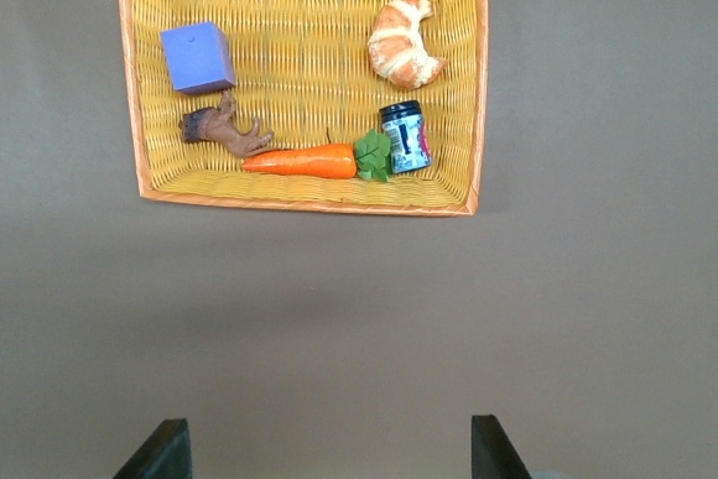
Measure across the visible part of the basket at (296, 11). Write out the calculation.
True size: about 39.4 cm
Edges: (128, 83), (485, 83)
Apparent size = 485 - 128 = 357 px
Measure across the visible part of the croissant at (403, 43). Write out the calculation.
True size: about 9.8 cm
Edges: (392, 0), (415, 88)
Apparent size = sqrt((415 - 392)^2 + (88 - 0)^2) = 91 px
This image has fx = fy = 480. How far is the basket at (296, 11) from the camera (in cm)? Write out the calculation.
Distance = focal length * true size / apparent size = 480 * 39.4 / 357 = 53.0 cm
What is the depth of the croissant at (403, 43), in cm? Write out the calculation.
Distance = focal length * true size / apparent size = 480 * 9.8 / 91 = 51.7 cm
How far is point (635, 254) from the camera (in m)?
0.62
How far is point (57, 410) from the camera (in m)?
0.67
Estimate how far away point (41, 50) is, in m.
0.58
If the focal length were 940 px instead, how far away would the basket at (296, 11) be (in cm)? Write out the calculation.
Distance = focal length * true size / apparent size = 940 * 39.4 / 357 = 103.7 cm
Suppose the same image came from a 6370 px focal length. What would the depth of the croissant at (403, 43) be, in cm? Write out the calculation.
Distance = focal length * true size / apparent size = 6370 * 9.8 / 91 = 686.0 cm
